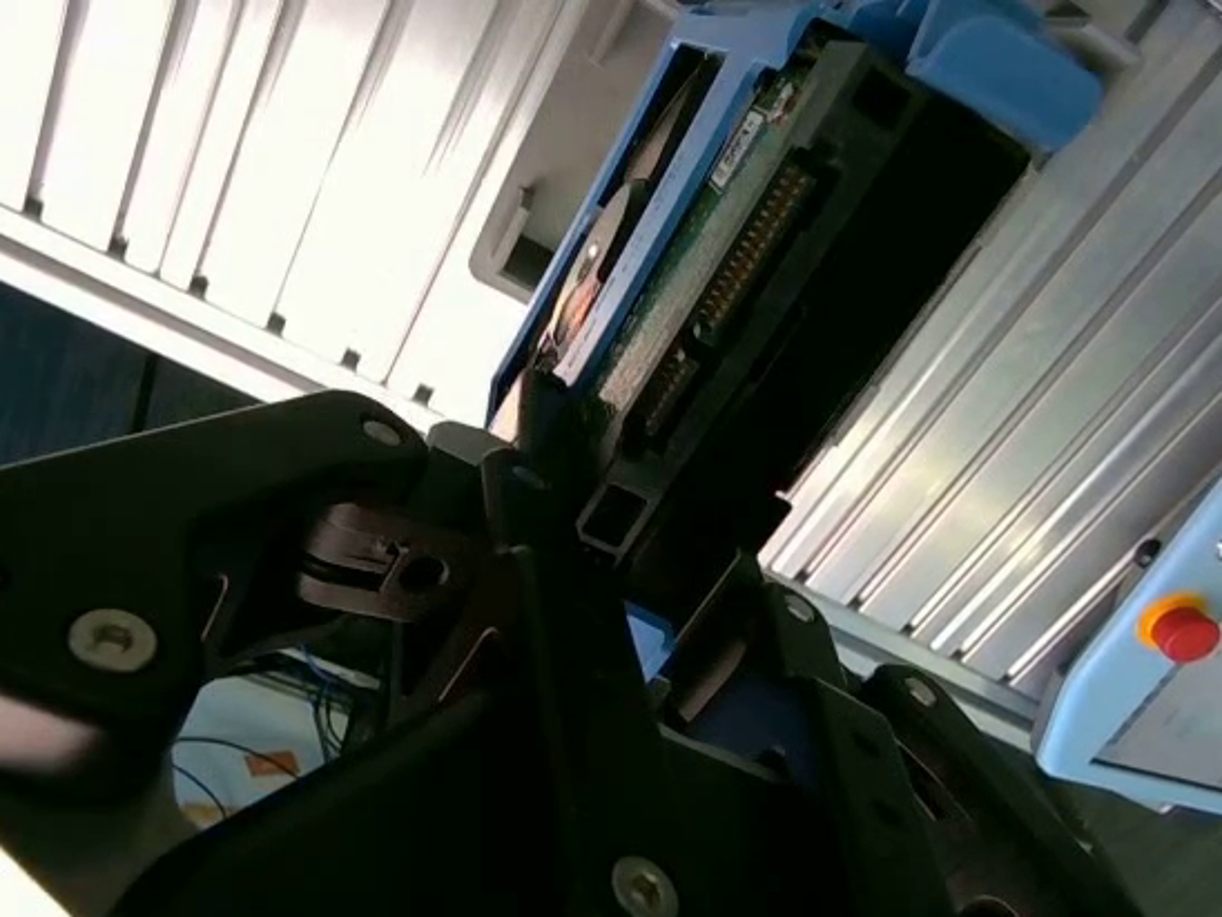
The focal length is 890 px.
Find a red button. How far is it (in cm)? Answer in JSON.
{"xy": [1185, 634], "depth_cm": 45.2}
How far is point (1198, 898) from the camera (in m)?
1.936
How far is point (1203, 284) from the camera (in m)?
0.421
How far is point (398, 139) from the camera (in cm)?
39.1
